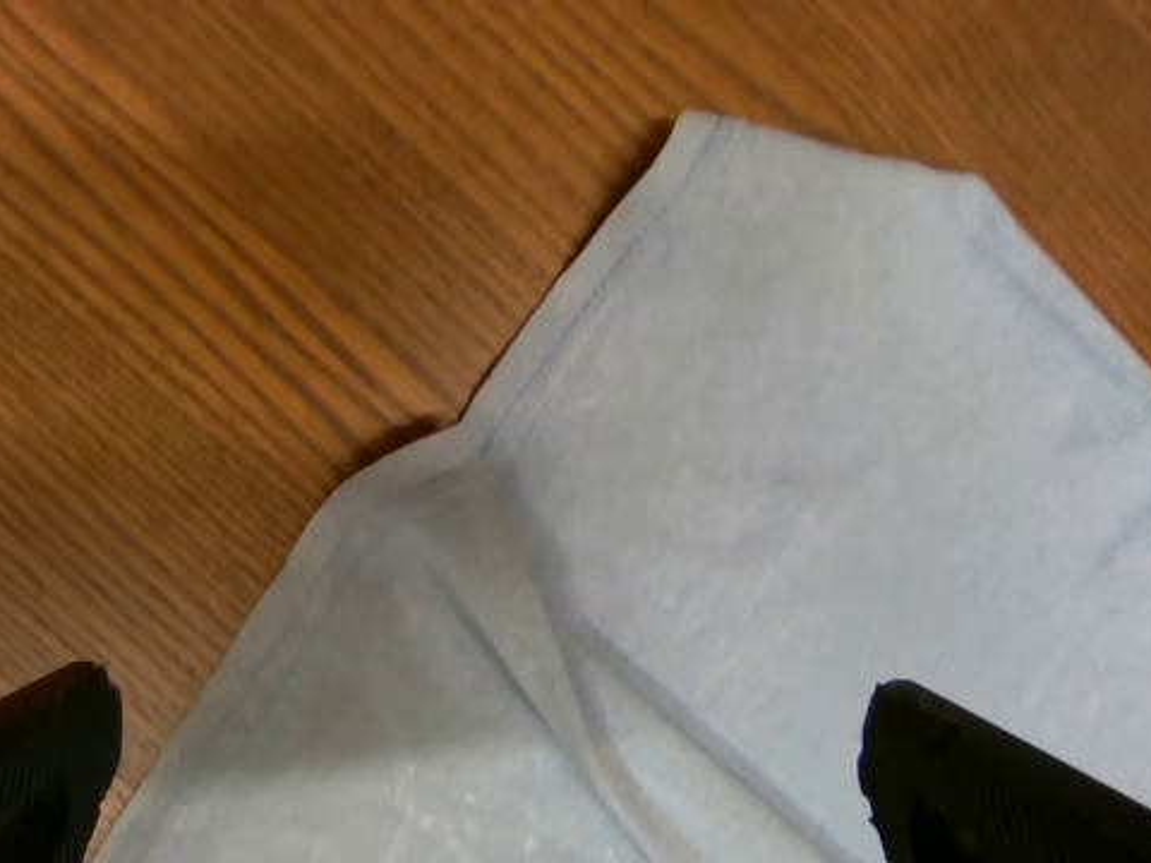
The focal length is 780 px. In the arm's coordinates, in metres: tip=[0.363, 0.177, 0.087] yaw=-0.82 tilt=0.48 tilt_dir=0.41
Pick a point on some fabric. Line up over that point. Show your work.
Fabric: at (821, 471)
Going straight down, the gripper lands at: (424, 569)
Offset right in the picture ≈ 0.105 m
Offset up in the picture ≈ 0.024 m
Picture right, in the arm's axes = (cos(yaw), sin(yaw)) = (cos(-0.82), sin(-0.82)) = (0.682, -0.731)
Picture up, in the arm's axes = (-sin(yaw), cos(yaw)) = (0.731, 0.682)
Move = offset right × picture right + offset up × picture up = 0.105 × (0.682, -0.731) + 0.024 × (0.731, 0.682) = (0.089, -0.060) m
Goal = tip + move = (0.363, 0.177) + (0.089, -0.060) = (0.452, 0.117) m
Length of the move = √(0.089² + (-0.060)²) = 0.107 m
Lined up to begin with (within 0.02 m)? 0.107 ≥ 0.02, so no
